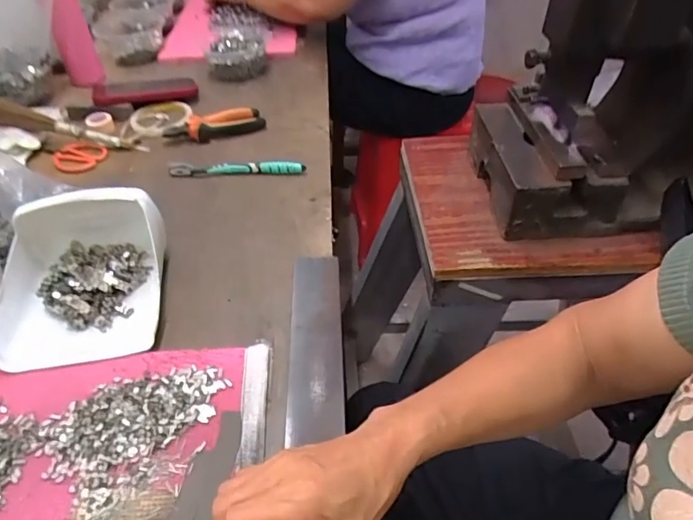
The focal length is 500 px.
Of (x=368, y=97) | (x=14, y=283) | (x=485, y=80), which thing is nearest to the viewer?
(x=14, y=283)

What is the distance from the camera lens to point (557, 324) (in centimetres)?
42.1

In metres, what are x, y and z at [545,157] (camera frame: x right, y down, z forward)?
(0.237, -0.122, 0.603)

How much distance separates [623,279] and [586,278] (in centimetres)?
4.4

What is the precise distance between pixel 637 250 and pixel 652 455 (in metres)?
0.368

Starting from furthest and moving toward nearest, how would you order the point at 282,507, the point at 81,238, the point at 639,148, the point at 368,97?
the point at 368,97
the point at 639,148
the point at 81,238
the point at 282,507

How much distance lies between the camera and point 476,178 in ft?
2.376

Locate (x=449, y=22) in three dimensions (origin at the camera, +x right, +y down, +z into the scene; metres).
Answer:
(0.217, -0.503, 1.064)

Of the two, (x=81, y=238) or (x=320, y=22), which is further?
(x=320, y=22)

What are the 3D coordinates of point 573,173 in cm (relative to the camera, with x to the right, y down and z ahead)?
(25.4, -9.7, 56.9)

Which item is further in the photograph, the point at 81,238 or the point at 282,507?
the point at 81,238

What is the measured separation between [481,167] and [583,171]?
15.3cm

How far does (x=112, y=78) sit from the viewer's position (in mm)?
887

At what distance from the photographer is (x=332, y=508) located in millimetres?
294

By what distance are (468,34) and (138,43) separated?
26.89 inches

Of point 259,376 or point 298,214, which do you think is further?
point 298,214

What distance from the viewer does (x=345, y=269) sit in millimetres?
1545

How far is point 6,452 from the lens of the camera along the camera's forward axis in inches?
15.00

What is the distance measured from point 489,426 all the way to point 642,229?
387 mm

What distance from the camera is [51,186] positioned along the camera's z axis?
24.33 inches

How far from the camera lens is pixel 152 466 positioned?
37.6 centimetres

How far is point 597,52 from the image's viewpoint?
52.4 centimetres

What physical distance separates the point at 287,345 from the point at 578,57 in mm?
422
